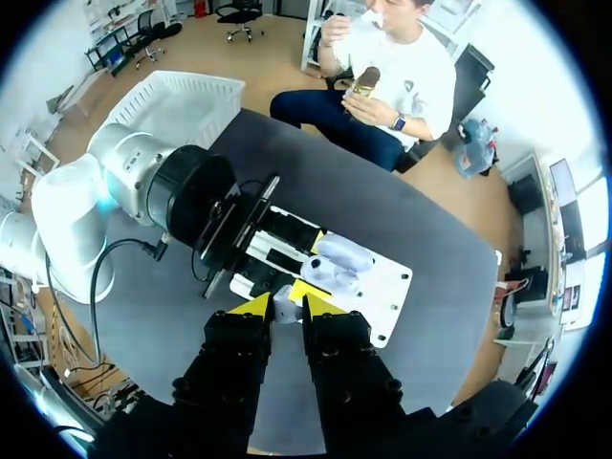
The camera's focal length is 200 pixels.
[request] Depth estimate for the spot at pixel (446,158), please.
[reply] Around 4.7 feet.
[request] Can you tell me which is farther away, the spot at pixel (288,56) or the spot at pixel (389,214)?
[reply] The spot at pixel (288,56).
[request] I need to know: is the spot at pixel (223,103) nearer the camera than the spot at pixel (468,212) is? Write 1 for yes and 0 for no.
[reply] 1
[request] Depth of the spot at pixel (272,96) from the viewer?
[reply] Around 4.6 feet.
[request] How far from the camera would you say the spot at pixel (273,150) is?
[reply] Around 1.3 feet.
